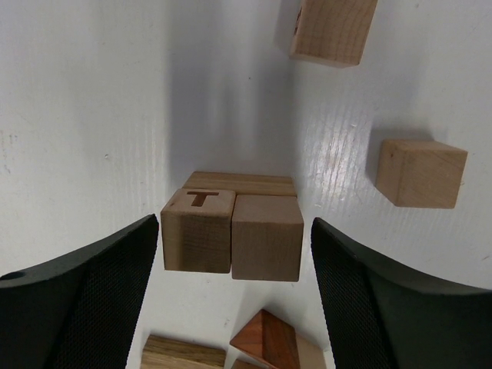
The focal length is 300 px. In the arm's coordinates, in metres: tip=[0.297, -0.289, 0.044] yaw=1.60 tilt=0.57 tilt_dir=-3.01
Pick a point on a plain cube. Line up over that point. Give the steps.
Plain cube: pixel (265, 237)
Where the gripper would land: (232, 222)
Gap right in the image ≈ 0.016 m
Gap up in the image ≈ 0.005 m, ignoring height (the point only appears below the landing spot because of the viewpoint)
Image right, in the arm's axes = (cos(yaw), sin(yaw)) = (cos(1.60), sin(1.60)) = (-0.029, 1.000)
Image up, in the arm's axes = (-sin(yaw), cos(yaw)) = (-1.000, -0.029)
Move = gap right * image right + gap up * image up = 0.016 * (-0.029, 1.000) + 0.005 * (-1.000, -0.029) = (-0.005, 0.016) m
New position = tip + move = (0.297, -0.289) + (-0.005, 0.016) = (0.292, -0.273) m
Distance to move = sqrt((-0.005)^2 + 0.016^2) = 0.017 m
Lined up before the move (within 0.02 m)? 0.017 < 0.02, so yes
